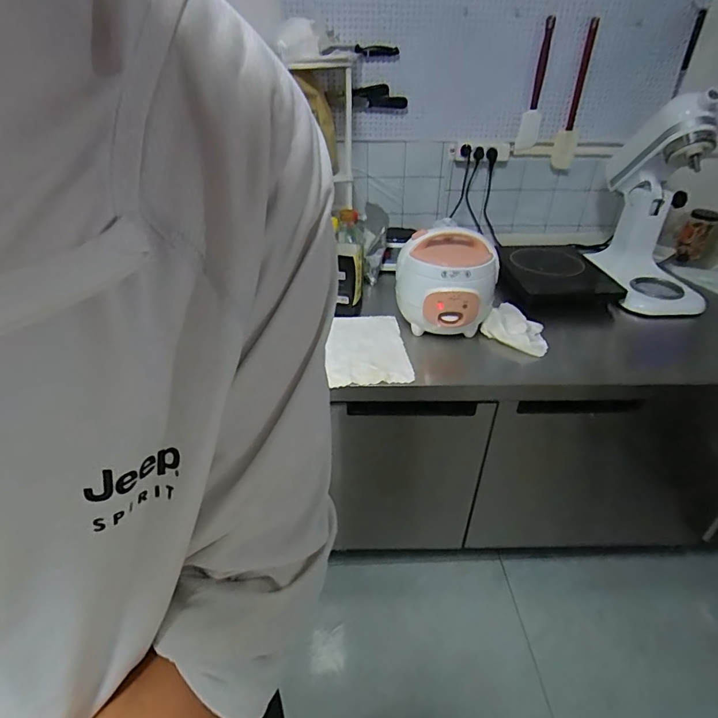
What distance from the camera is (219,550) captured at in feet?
0.776

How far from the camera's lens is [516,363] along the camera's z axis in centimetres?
107.0

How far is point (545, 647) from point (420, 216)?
141.1 cm

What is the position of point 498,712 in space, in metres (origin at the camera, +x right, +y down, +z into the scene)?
(0.355, 0.901, 1.150)

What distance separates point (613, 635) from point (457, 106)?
1.730 m

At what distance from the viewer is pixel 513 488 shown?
116.0 centimetres

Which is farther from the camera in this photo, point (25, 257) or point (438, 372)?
point (438, 372)

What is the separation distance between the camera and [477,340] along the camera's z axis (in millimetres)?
1143

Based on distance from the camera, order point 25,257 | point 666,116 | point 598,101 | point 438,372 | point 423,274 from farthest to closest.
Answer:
1. point 598,101
2. point 666,116
3. point 438,372
4. point 423,274
5. point 25,257

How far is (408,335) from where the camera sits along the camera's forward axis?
46.43 inches

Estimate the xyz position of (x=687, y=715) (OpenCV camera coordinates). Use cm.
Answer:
(88.1, 95.5, 120.9)

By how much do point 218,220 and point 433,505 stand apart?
4.044 feet

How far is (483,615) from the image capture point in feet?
4.305

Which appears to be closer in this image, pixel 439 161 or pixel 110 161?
pixel 110 161

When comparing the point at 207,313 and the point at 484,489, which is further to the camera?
the point at 484,489

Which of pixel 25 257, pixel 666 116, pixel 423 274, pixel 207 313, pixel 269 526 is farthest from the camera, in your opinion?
pixel 666 116

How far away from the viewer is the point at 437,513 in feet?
4.192

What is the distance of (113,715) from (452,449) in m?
1.066

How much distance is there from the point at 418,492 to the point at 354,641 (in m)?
0.445

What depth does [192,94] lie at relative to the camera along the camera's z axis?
0.559ft

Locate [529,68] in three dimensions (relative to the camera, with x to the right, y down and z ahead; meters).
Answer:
(0.529, -0.901, 1.401)

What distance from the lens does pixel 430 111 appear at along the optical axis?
1440mm

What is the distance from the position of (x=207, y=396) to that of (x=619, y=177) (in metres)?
1.492
